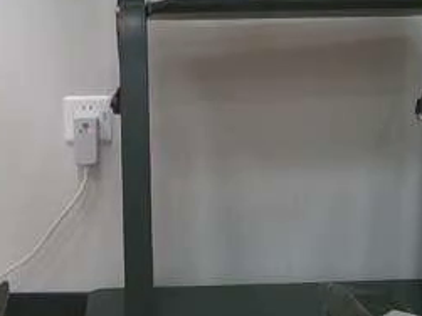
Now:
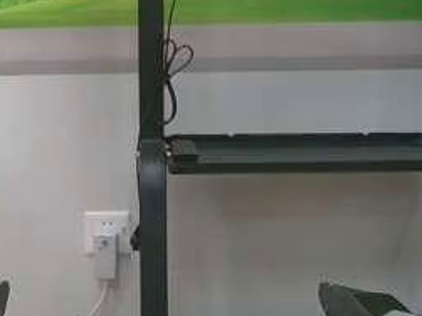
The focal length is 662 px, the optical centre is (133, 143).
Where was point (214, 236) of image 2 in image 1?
[198, 120]
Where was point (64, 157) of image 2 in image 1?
[42, 39]
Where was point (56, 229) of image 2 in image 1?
[34, 117]
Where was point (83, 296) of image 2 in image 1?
[63, 188]
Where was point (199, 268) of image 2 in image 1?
[183, 155]
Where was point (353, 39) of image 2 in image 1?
out of view
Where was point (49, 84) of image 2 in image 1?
out of view
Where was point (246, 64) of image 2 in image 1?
out of view
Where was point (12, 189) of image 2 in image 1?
out of view
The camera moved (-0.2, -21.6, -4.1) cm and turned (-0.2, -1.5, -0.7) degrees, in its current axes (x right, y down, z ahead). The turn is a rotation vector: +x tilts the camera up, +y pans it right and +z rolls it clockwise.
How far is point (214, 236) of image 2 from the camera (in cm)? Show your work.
Same point in image 1: (198, 120)
Lens distortion: small
With the camera's turn undone = (198, 120) rotated by (0.2, 1.5, 0.7) degrees = (216, 119)
Disparity in y = 119 − 236 = -117 px
Pixels from centre = 119 − 143 = -24 px
Depth = (focal length × move down − pixels from centre × move ahead) ÷ disparity = (662 × (-21.6) − (-24) × (-4.1)) ÷ (-117) = (-14299.2 − 98.4) ÷ (-117) = -14397.6 ÷ (-117) = 123.1 cm
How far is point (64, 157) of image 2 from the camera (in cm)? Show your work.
Same point in image 1: (42, 39)
Lens distortion: small
With the camera's turn undone = (42, 39) rotated by (0.2, 1.5, 0.7) degrees = (61, 36)
Disparity in y = 36 − 157 = -121 px
Pixels from centre = 36 − 143 = -107 px
Depth = (focal length × move down − pixels from centre × move ahead) ÷ disparity = (662 × (-21.6) − (-107) × (-4.1)) ÷ (-121) = (-14299.2 − 438.7) ÷ (-121) = -14737.9 ÷ (-121) = 121.8 cm
